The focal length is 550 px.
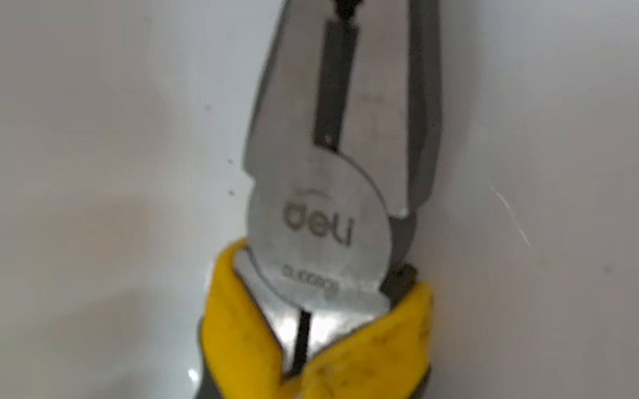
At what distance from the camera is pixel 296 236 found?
2.92 inches

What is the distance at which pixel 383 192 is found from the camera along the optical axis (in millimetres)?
68

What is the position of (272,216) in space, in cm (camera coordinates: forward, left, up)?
(7.5, 0.6, -0.2)

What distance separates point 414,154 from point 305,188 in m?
0.015

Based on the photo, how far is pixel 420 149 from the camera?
67 mm

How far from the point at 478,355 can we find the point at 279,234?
0.035 metres

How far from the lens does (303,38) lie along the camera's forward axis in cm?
7.0

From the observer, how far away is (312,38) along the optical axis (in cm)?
7.0

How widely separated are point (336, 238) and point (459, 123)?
0.022 meters

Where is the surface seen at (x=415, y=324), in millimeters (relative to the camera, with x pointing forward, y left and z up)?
(73, -13, -16)

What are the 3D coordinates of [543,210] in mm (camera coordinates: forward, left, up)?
(72, -31, -1)

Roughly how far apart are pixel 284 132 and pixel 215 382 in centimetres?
3.5

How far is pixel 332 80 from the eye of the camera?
0.227ft

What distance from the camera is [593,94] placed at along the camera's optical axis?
0.216 ft

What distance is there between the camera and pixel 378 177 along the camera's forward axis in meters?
0.068

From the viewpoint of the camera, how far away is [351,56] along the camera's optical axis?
6.8 cm

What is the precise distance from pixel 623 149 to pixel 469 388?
42 millimetres

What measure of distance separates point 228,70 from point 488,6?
1.42 inches
